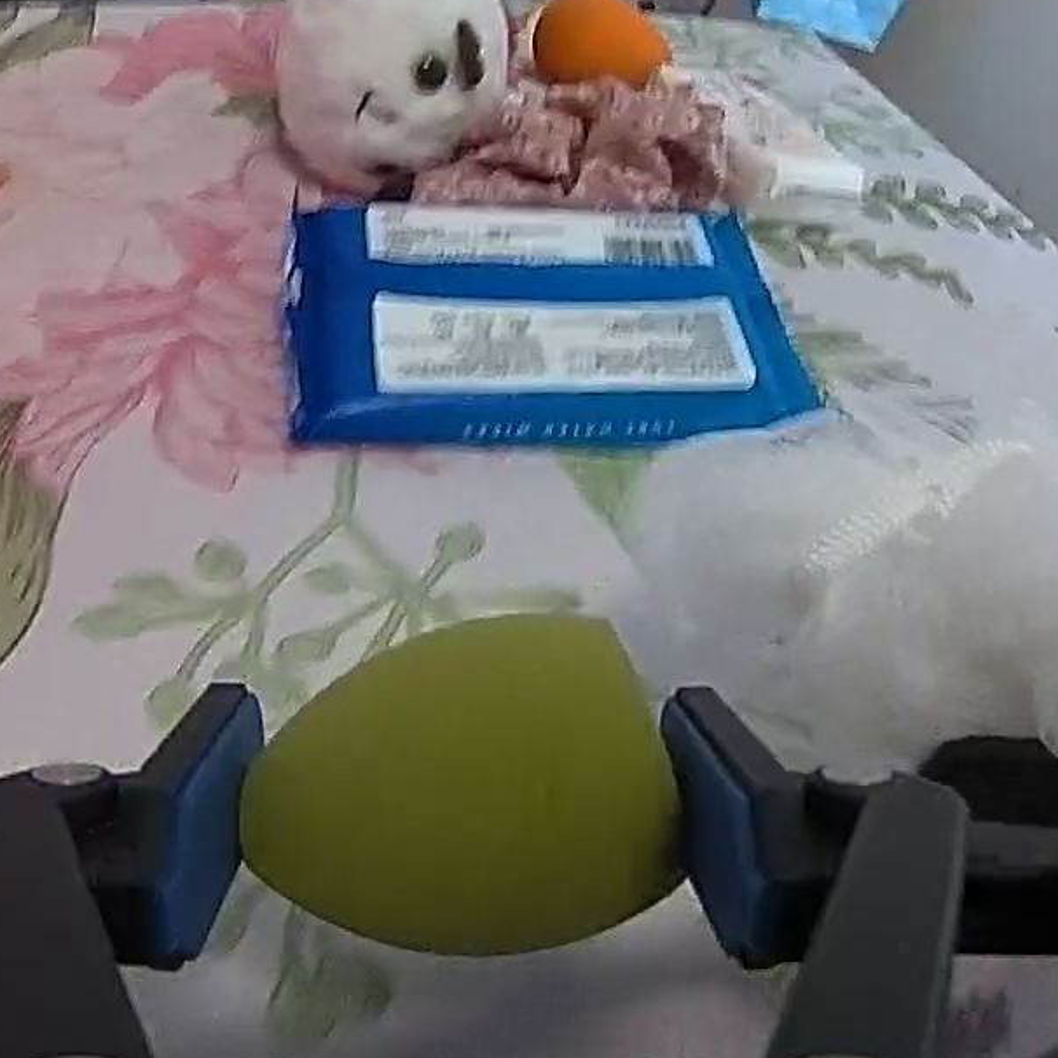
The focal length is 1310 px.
**Question:** Please tell me how long the blue packet @ <430, 322> is.
**Answer:** It measures roughly 127 millimetres.

**Question:** Let me know the depth of the white panda-like plush @ <400, 30>.
**Answer:** It's 351 millimetres away.

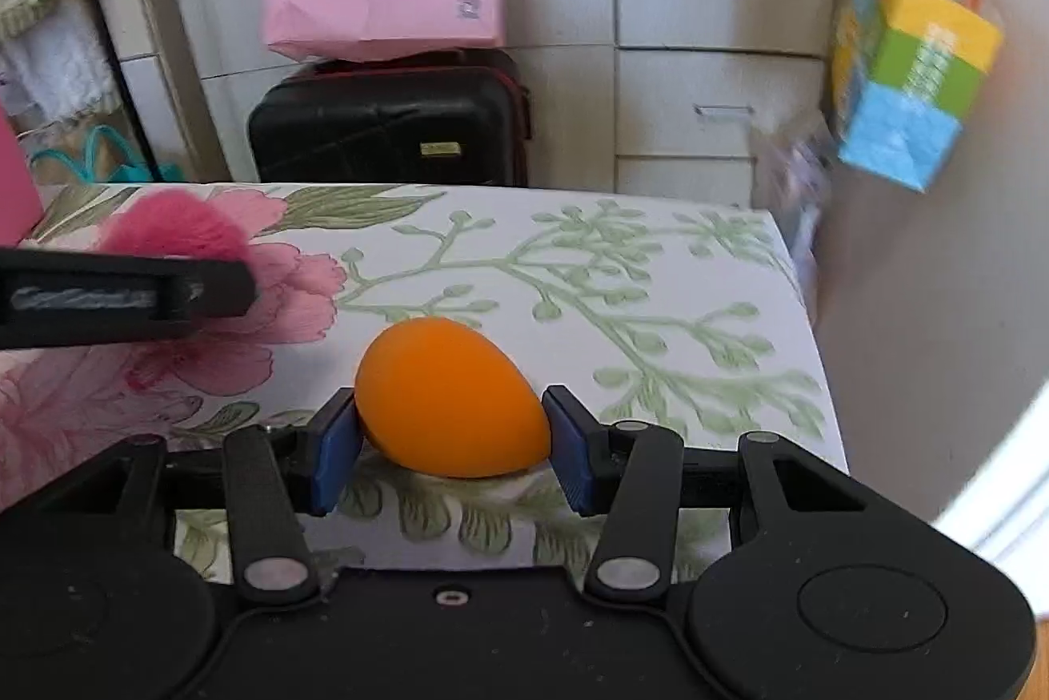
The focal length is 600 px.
**Question:** Let me know the depth of the orange egg-shaped sponge @ <442, 402>.
**Answer:** It's 132 millimetres away.

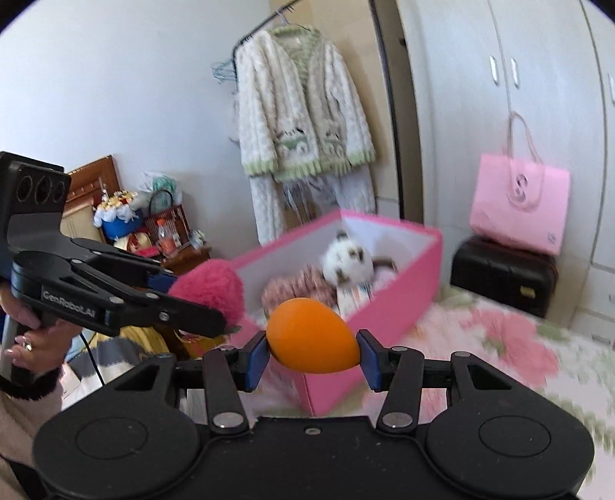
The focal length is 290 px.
**Question:** Let me know the depth of the orange egg-shaped soft ball @ <308, 337>.
**Answer:** It's 131 millimetres away.

